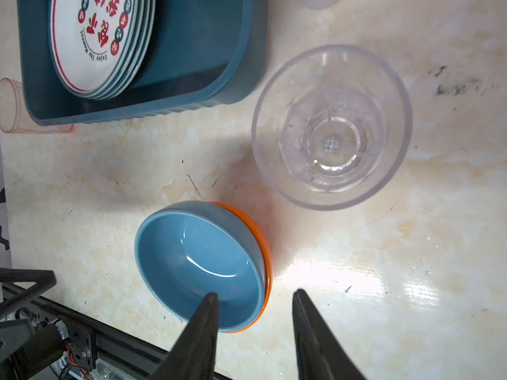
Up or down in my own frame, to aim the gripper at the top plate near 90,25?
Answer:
up
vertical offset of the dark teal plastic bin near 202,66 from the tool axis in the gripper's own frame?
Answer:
up 8.6 cm
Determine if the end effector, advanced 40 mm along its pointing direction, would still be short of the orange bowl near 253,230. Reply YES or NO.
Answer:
YES
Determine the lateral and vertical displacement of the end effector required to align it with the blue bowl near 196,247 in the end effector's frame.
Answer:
left 5.6 cm, then down 6.5 cm
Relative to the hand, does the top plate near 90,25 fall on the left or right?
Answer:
left
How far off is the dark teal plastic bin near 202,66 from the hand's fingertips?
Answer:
24.0 cm
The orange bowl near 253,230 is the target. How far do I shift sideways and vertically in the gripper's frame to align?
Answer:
right 0.1 cm, then down 2.7 cm
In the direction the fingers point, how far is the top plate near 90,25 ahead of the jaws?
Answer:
29.3 cm
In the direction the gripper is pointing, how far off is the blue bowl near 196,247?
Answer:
10.2 cm
